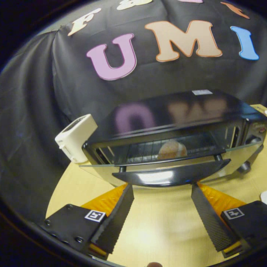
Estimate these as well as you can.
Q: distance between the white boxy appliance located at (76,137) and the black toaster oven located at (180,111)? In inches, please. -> 16.4 inches
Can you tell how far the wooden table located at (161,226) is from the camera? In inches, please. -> 7.2 inches
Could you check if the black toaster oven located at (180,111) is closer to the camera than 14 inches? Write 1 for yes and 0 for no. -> 1
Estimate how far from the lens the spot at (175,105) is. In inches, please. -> 9.1 inches
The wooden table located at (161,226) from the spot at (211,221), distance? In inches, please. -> 7.8 inches
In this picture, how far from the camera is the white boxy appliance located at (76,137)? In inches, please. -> 18.1 inches
